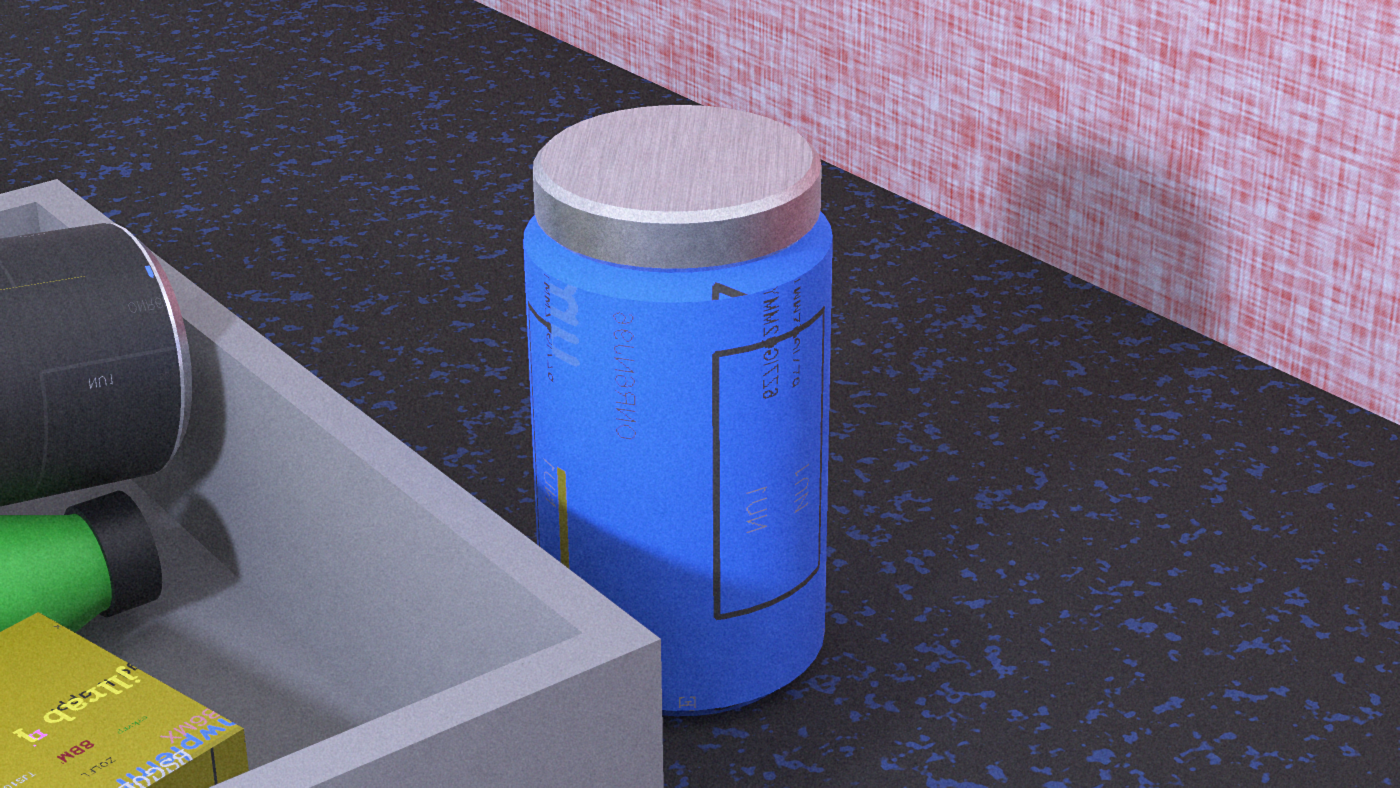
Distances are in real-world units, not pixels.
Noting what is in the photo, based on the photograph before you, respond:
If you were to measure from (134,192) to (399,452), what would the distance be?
1.174 ft

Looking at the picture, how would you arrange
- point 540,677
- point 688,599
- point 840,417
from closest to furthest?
point 540,677 → point 688,599 → point 840,417

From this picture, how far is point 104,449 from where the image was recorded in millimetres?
614

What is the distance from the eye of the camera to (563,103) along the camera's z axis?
97.4 cm

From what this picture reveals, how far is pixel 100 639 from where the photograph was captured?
0.642 m

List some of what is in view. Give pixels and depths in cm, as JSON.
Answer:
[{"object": "jar", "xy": [686, 387], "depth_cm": 56.5}]

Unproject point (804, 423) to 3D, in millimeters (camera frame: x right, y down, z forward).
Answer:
(25, 7, 587)

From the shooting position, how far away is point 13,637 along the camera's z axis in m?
0.591

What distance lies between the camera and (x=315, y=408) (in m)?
0.601

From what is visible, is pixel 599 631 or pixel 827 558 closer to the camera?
pixel 599 631

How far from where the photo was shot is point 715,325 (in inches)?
21.98

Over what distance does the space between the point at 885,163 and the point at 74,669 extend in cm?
40.8

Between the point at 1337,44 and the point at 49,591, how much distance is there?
1.281ft

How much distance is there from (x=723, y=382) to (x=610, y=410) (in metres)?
0.027

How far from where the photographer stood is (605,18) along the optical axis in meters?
1.006

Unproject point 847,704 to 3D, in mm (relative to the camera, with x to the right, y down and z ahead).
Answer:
(37, 78, 620)

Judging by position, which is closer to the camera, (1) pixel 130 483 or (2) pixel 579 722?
(2) pixel 579 722

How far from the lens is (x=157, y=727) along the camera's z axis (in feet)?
1.832
